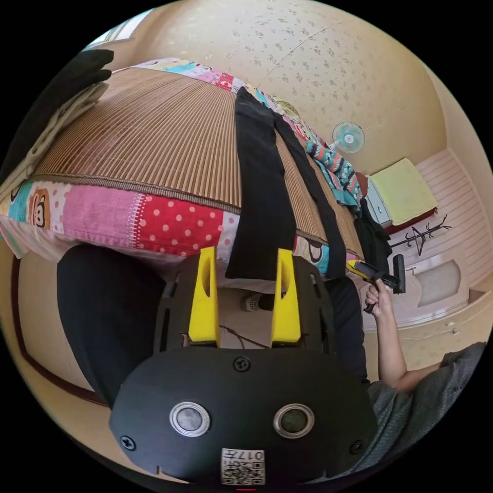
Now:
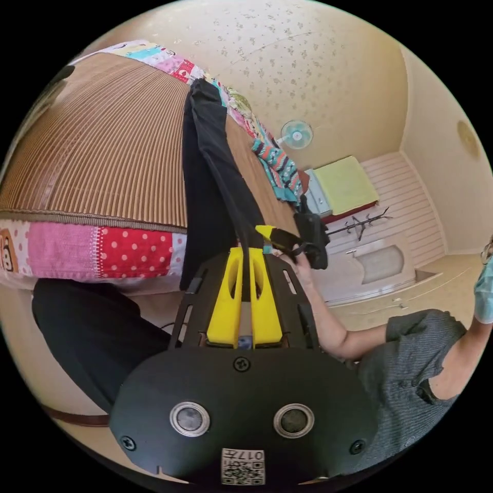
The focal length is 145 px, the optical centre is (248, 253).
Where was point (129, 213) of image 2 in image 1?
[178, 185]
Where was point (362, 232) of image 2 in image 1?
[422, 245]
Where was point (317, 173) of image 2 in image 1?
[374, 179]
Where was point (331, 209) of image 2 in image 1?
[391, 219]
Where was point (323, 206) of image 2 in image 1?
[383, 216]
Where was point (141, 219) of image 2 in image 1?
[190, 191]
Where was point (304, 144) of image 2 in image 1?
[357, 146]
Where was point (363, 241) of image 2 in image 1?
[423, 255]
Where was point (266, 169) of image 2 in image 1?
[323, 170]
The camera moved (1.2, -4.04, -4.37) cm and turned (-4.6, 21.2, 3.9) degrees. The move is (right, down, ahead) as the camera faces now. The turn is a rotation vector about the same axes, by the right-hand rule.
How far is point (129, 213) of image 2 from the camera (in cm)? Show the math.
Same point in image 1: (178, 185)
Lens distortion: too large to triangulate
Depth by eye ≈ 16.4 cm
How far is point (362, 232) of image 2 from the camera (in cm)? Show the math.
Same point in image 1: (422, 245)
Lens distortion: too large to triangulate
Depth by eye ≈ 207.4 cm
